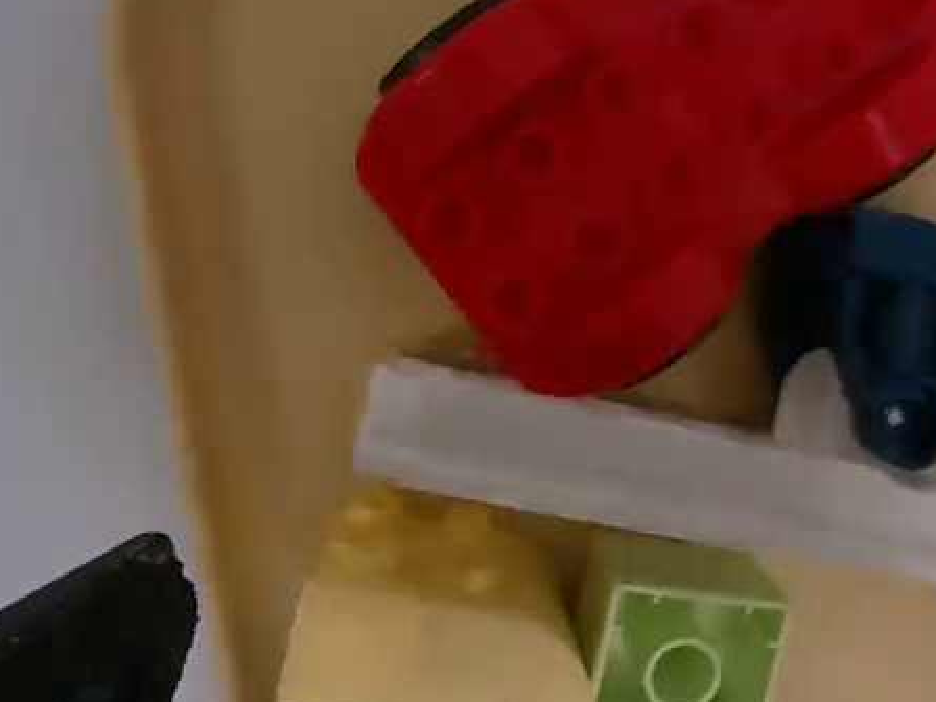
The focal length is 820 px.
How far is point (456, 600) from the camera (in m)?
0.121
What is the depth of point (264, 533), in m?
0.144
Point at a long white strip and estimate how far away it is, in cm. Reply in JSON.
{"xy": [667, 477], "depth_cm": 13.0}
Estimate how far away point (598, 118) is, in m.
0.125
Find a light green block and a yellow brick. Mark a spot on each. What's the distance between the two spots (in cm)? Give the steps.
Light green block: pixel (684, 652), depth ~ 13.7 cm
Yellow brick: pixel (439, 625), depth ~ 11.9 cm
Difference across the image ~ 4.0 cm
Depth difference = 13.7 - 11.9 = 1.8 cm
Straight-line distance = sqrt(difference across the image**2 + depth difference**2) = sqrt(4.0**2 + 1.8**2) = 4.4 cm
